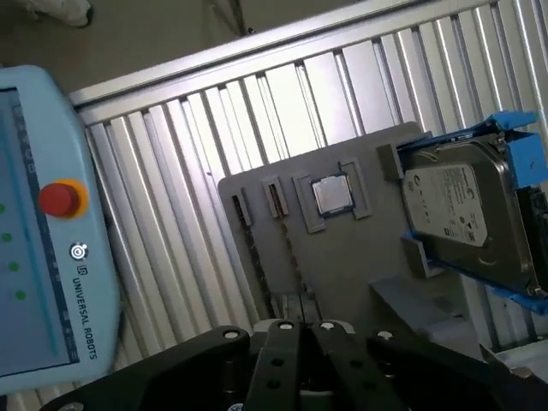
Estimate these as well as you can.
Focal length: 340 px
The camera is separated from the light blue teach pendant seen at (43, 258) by 31 cm.
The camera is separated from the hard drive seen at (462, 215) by 24 cm.
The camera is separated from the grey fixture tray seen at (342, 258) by 34 cm.
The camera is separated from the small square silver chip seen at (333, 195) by 32 cm.
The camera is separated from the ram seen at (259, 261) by 34 cm.
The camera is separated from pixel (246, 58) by 33 cm.
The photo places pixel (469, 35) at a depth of 33 cm.
